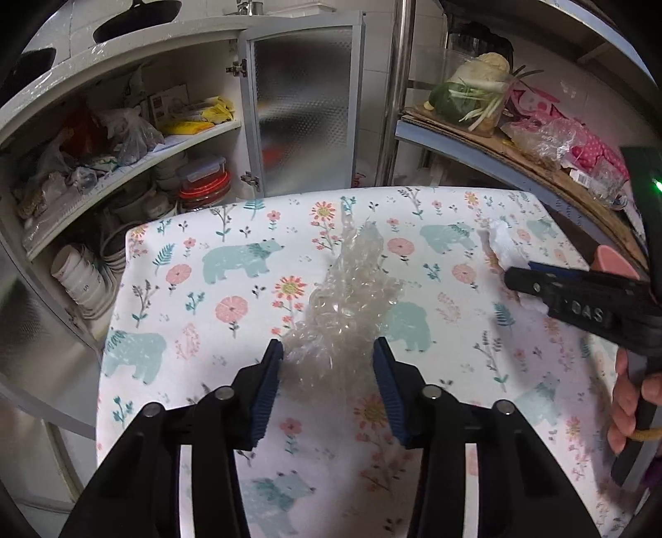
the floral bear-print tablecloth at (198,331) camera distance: 147 mm
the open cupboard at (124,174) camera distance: 475 mm
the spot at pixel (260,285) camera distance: 173 mm
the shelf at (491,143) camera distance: 358 mm
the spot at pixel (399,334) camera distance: 153 mm
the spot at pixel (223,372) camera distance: 131 mm
